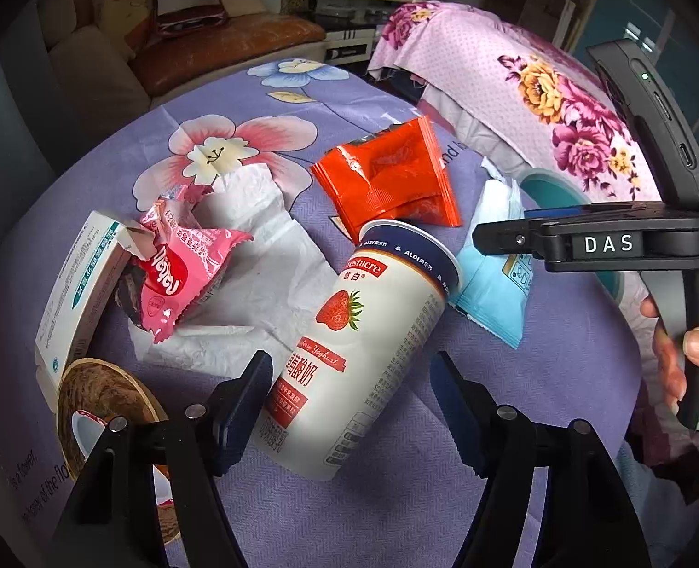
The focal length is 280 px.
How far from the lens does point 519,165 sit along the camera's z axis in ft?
1.607

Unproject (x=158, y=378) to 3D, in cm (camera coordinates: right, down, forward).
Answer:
(-10.8, 5.3, 12.7)

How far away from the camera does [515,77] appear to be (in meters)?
0.367

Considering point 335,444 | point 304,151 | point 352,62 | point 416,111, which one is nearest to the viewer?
point 335,444

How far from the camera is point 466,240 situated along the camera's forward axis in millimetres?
164

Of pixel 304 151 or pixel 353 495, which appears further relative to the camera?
pixel 304 151

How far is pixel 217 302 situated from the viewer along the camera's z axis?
5.65 inches

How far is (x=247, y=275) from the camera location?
0.495 feet

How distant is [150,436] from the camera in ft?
0.204

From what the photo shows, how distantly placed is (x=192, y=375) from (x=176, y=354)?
0.015m

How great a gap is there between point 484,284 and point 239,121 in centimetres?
25.1

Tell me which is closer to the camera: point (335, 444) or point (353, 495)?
point (335, 444)

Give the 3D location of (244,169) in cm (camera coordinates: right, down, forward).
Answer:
(-7.7, -8.4, 18.5)

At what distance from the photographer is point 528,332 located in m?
0.161

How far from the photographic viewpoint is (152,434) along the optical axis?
0.206 ft

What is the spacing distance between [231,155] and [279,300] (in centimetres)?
13.4

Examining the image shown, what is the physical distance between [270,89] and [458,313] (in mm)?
302

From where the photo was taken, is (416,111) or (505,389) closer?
(505,389)

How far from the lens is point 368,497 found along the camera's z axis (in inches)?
4.48

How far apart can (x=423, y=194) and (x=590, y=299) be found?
17.8cm

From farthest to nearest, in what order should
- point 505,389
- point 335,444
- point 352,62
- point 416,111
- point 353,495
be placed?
1. point 352,62
2. point 416,111
3. point 505,389
4. point 353,495
5. point 335,444

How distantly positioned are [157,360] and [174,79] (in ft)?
2.685

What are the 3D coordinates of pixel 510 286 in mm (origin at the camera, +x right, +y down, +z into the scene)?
(93, 1, 144)
